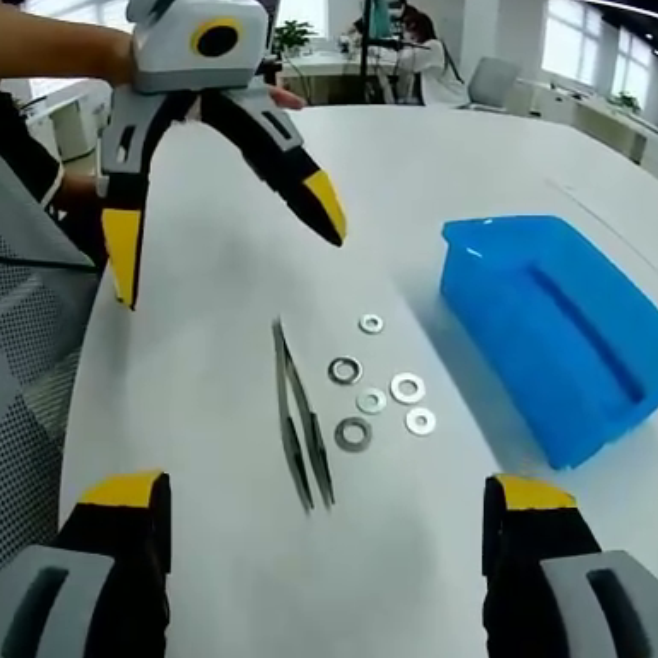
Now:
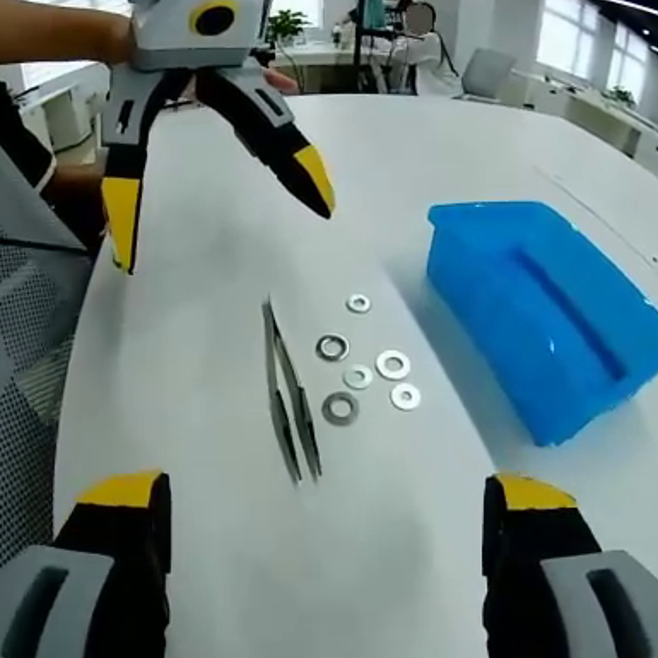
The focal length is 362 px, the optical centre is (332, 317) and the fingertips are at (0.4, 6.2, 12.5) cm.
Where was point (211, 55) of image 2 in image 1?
[215, 76]
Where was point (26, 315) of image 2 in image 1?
[30, 329]
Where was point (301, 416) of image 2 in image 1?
[314, 443]
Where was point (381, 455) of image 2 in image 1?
[395, 480]
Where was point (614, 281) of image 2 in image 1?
[628, 295]
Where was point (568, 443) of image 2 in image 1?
[583, 465]
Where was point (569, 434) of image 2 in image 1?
[585, 457]
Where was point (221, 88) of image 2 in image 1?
[227, 109]
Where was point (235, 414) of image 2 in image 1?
[244, 439]
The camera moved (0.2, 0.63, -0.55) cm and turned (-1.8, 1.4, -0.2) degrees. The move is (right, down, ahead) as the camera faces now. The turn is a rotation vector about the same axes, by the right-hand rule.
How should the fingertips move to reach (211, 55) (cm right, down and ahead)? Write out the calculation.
Same point in image 1: (215, 76)
Lens distortion: too large to triangulate
Depth by eye ≈ 16.8 cm
Right of the camera ≈ -7.3 cm
Down from the camera ≈ -15.9 cm
From the fingertips = (right, down, depth) - fingertips = (-7.3, -15.9, 16.8) - (0.4, 6.2, 12.5) = (-7.7, -22.1, 4.3) cm
Is that point where the fingertips would close? no
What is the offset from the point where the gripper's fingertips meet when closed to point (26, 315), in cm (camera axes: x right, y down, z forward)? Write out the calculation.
Same point in image 1: (30, 329)
Lens distortion: too large to triangulate
Depth by eye ≈ 20.4 cm
Right of the camera ≈ -23.5 cm
Down from the camera ≈ -0.2 cm
From the fingertips = (right, down, depth) - fingertips = (-23.5, -0.2, 20.4) - (0.4, 6.2, 12.5) = (-23.9, -6.4, 7.9) cm
Is that point where the fingertips would close? no
